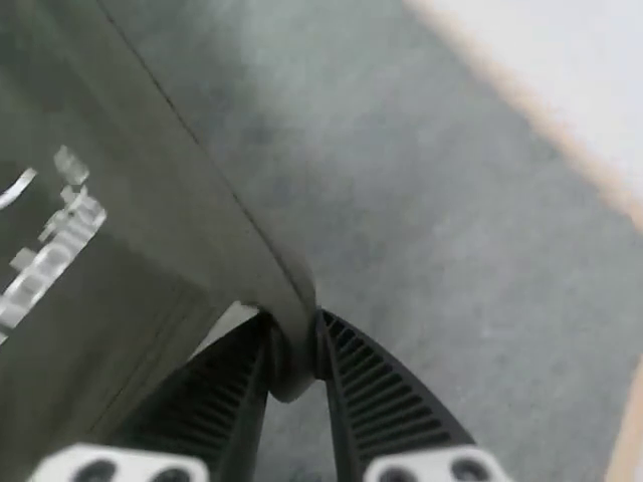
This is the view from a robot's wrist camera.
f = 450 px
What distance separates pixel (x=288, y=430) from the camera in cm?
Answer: about 24.6 cm
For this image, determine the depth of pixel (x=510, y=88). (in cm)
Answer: about 33.0 cm
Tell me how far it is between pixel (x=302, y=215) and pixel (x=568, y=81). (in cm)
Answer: about 23.7 cm
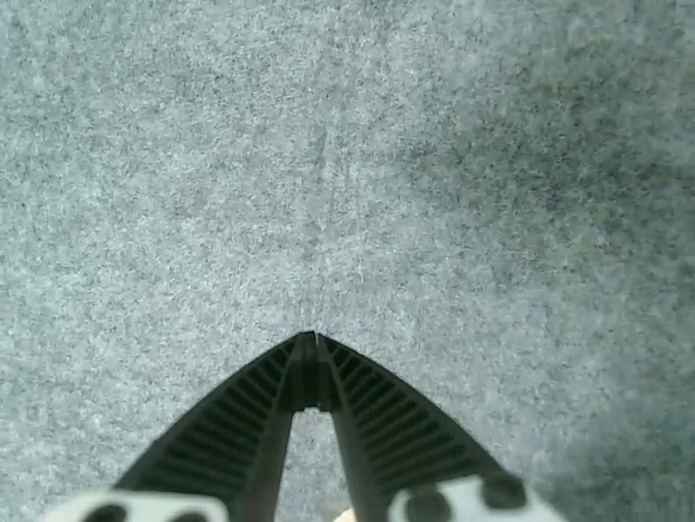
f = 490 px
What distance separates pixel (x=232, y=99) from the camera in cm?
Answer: about 21.9 cm
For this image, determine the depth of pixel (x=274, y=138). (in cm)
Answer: about 21.9 cm
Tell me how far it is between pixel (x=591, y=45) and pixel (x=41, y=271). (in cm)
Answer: about 27.1 cm
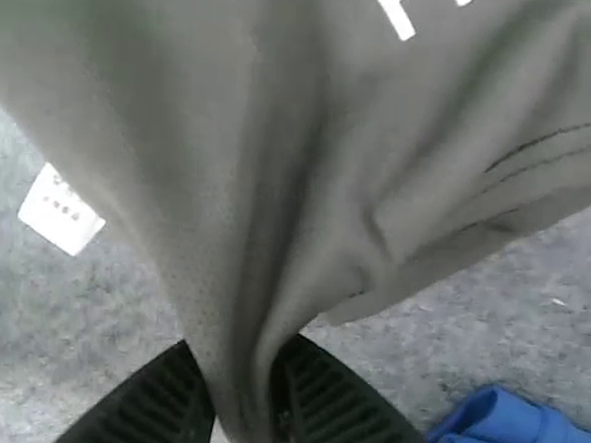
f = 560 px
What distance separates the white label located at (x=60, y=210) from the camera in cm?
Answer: about 18.8 cm
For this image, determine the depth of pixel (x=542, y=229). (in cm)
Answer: about 15.3 cm
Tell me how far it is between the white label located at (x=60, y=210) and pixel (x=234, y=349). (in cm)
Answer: about 10.0 cm
